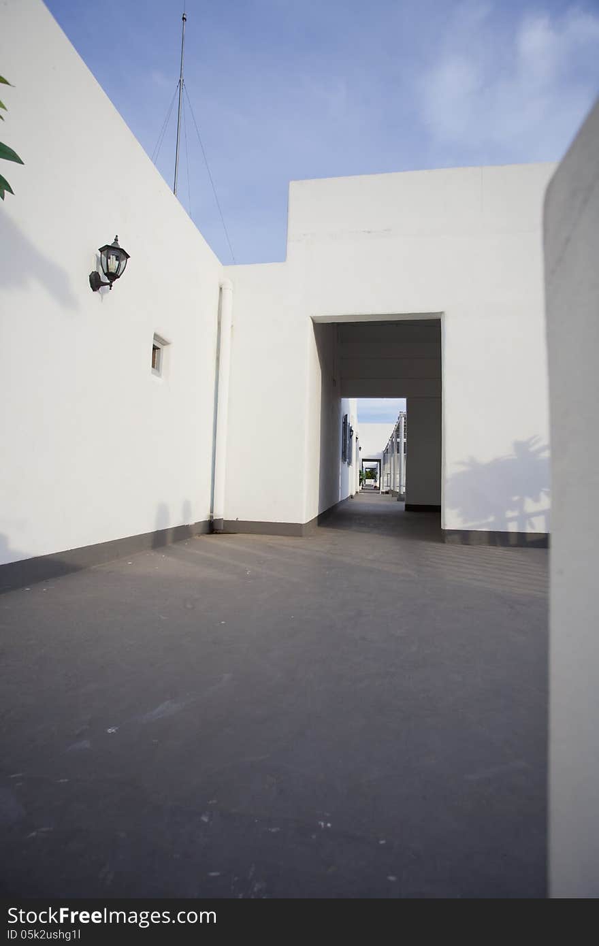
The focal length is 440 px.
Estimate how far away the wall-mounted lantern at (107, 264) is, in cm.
310.4
